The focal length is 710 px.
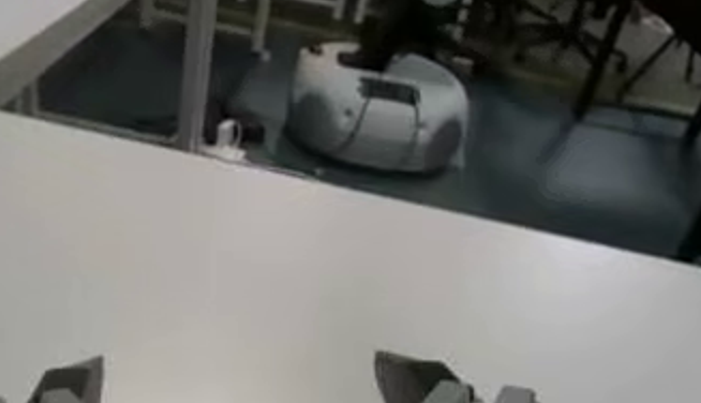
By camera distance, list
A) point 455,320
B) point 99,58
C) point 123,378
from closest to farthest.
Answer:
1. point 123,378
2. point 455,320
3. point 99,58

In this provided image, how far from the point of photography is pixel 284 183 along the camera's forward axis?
0.522 meters

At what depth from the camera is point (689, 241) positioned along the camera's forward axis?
6.875 ft

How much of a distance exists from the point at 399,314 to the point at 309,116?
187.2cm

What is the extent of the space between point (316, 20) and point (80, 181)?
3.234 meters

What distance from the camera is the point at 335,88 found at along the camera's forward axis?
221.2 cm

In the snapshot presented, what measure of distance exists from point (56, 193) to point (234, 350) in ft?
0.588

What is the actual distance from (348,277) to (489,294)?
0.090 metres

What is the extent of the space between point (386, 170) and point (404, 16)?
0.478 metres

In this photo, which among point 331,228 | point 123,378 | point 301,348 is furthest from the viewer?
point 331,228

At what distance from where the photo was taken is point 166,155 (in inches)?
20.59

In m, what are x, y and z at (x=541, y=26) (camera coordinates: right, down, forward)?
(0.943, -0.872, 3.837)

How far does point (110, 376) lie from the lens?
32.6 cm

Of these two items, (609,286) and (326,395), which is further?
(609,286)

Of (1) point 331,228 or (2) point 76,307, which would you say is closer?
(2) point 76,307

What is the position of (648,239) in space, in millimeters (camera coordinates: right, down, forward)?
(916, 124, 2344)

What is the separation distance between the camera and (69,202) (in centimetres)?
44.4

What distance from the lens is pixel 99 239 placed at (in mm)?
417

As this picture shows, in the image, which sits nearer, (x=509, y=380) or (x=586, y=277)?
(x=509, y=380)

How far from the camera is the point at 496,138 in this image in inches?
110.47

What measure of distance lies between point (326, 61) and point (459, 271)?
1919 millimetres

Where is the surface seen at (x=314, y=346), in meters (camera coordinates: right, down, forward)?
(-0.020, 0.078, 0.377)

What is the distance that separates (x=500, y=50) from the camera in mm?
3683
